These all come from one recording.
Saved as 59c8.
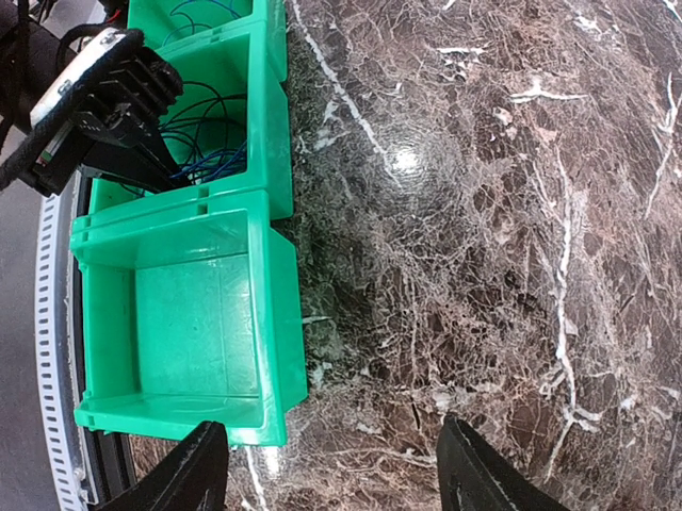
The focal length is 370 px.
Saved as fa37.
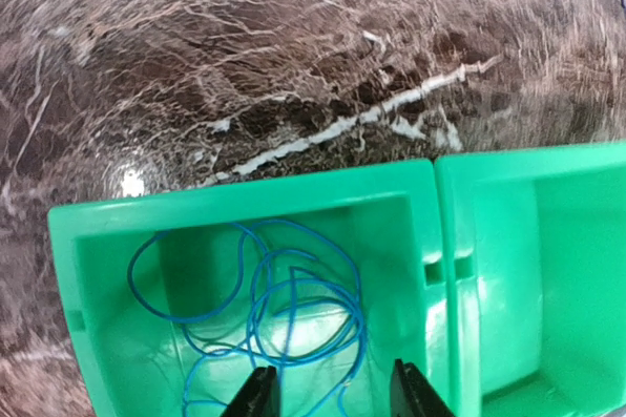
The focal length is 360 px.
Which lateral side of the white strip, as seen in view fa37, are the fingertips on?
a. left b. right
a

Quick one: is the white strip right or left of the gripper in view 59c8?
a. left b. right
a

